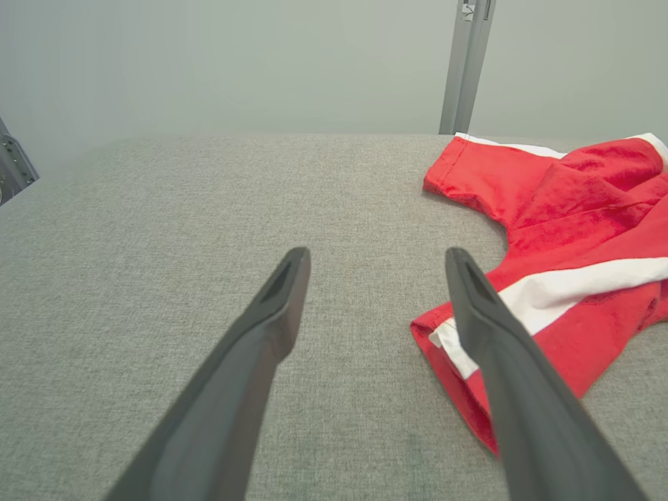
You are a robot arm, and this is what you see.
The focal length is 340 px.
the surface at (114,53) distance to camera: 0.624 metres
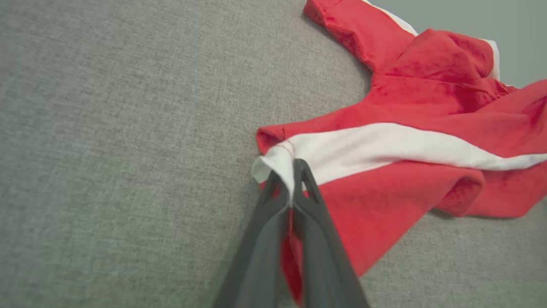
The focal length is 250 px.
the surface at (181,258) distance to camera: 0.087 metres
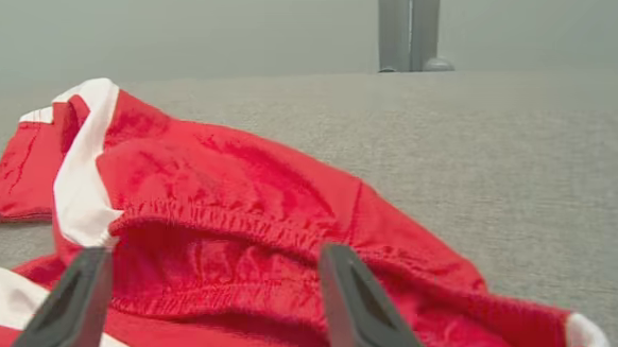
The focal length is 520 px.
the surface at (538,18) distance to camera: 0.645 metres
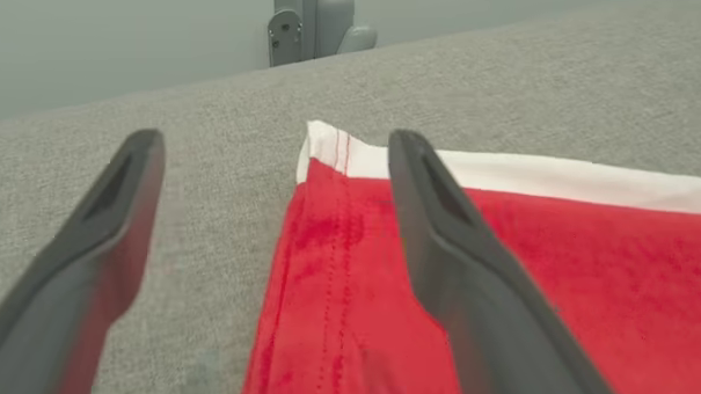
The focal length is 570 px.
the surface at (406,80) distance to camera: 0.238 metres
